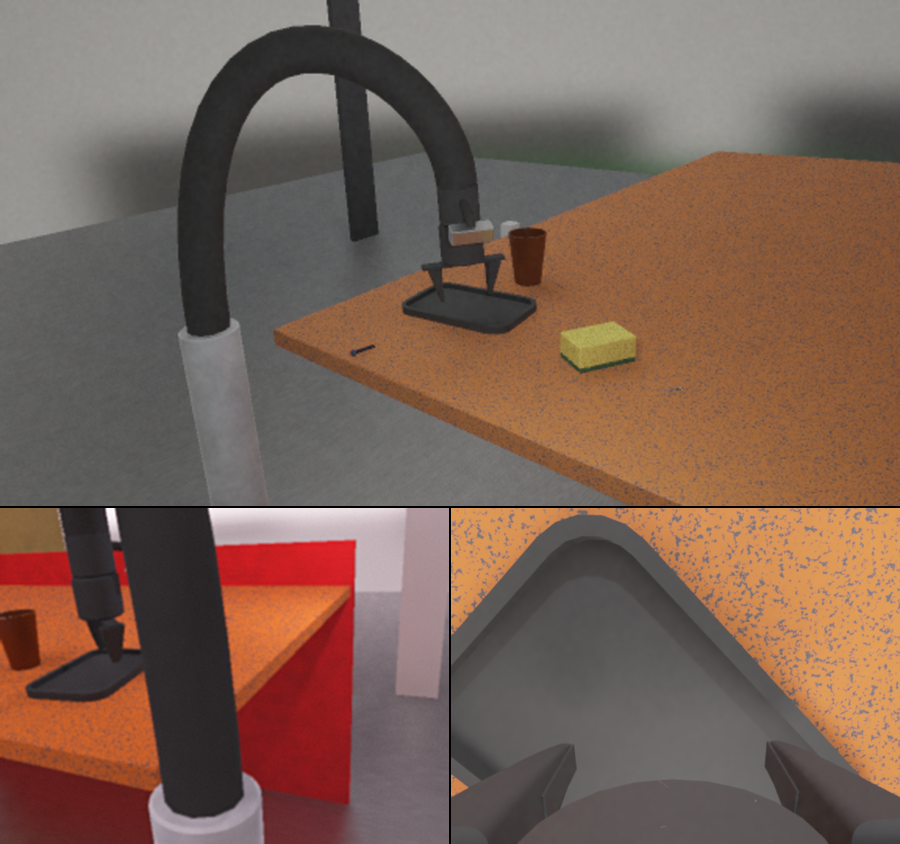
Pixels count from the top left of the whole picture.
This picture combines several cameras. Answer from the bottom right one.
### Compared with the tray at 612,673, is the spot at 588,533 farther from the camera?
No.

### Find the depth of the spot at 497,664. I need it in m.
0.144

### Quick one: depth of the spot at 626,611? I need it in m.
0.138

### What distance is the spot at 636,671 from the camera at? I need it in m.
0.145

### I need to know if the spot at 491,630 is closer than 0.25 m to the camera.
Yes.

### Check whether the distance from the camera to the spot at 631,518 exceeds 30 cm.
No.

